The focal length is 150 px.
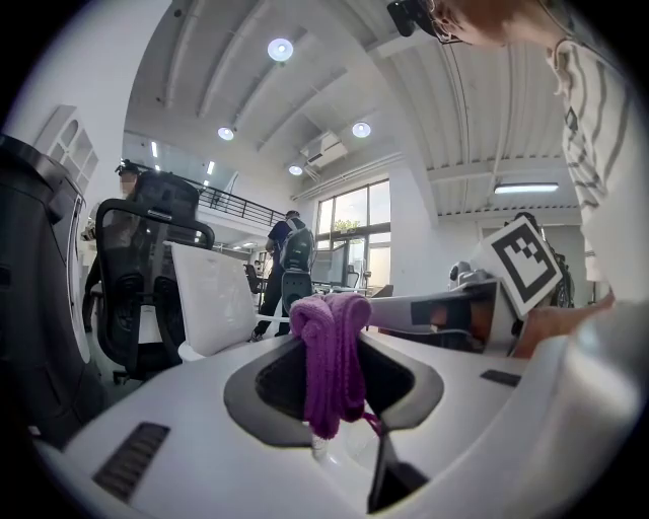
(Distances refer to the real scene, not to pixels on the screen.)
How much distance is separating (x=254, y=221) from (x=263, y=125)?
3510 millimetres

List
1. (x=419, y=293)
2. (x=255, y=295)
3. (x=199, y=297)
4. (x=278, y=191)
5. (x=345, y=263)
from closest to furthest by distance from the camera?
1. (x=199, y=297)
2. (x=345, y=263)
3. (x=255, y=295)
4. (x=419, y=293)
5. (x=278, y=191)

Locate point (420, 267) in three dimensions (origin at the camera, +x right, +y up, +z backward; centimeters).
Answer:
(243.0, -22.5, -361.7)

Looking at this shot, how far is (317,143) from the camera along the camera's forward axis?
4.36m

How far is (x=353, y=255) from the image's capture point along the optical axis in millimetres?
5188

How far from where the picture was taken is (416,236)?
3743mm

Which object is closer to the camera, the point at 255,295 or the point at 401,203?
the point at 255,295

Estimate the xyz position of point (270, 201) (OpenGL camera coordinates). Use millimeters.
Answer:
(-2367, 2417, -6031)

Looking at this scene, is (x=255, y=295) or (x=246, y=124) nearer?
(x=255, y=295)

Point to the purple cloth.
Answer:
(331, 364)

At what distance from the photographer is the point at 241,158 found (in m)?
4.74

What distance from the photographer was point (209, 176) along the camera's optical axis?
14.165ft

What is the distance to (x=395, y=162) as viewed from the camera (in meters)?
4.20

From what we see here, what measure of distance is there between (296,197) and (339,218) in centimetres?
233.8

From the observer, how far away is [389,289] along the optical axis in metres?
1.58

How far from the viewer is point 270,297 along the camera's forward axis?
151.2 cm

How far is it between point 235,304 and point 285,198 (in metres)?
6.67

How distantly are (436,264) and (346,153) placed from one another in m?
4.53
